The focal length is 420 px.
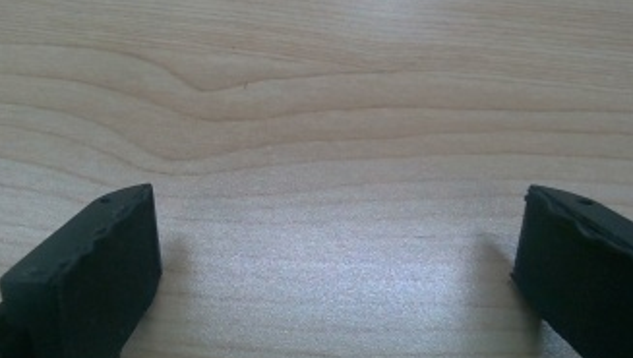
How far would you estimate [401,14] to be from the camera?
14.7 centimetres

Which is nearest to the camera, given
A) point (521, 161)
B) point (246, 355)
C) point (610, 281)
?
point (610, 281)

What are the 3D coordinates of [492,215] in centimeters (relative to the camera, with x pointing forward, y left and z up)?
(11.7, -4.8, -1.0)

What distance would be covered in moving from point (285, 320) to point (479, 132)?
0.258 ft

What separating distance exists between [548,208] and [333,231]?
5.2 cm

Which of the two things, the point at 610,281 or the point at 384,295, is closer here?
the point at 610,281

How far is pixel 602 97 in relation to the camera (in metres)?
0.135

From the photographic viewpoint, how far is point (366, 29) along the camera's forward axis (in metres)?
0.144

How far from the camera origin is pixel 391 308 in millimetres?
106

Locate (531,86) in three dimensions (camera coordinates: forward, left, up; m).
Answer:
(0.136, -0.068, 0.030)

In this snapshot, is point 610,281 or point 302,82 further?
point 302,82

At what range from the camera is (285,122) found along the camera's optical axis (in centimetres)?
12.7

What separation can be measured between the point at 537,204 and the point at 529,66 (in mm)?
73

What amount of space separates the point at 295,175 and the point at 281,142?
0.011 metres

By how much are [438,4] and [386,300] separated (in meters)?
0.105

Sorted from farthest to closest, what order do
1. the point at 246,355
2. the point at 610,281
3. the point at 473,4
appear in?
the point at 473,4 → the point at 246,355 → the point at 610,281

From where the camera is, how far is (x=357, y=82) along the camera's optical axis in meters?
0.134

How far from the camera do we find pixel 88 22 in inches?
5.56

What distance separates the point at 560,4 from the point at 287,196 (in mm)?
121

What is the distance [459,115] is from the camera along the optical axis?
131 millimetres

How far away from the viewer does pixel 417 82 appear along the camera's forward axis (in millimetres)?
135

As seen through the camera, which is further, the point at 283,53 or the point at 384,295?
the point at 283,53

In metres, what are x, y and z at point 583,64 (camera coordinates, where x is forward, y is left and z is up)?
(0.140, -0.088, 0.037)
